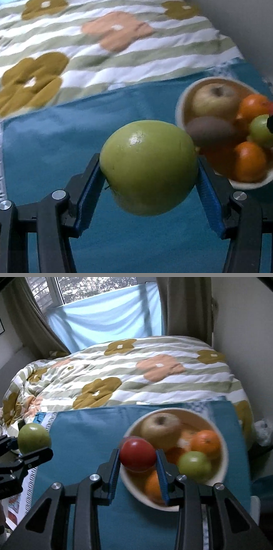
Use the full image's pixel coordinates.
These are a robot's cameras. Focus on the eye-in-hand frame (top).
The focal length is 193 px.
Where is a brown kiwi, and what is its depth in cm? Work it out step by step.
Location: (210, 131)
Edge pixels: (208, 116), (213, 146)
Apparent size = √((213 − 208)² + (146 − 116)²) = 30 px
True size ≈ 3.7 cm
Depth = focal length × true size / apparent size = 193 × 3.7 / 30 = 23.8 cm
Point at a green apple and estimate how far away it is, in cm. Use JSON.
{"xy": [148, 165], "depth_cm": 8.2}
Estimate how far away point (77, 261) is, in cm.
16.1
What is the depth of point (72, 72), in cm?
56.4
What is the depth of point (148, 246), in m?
0.188
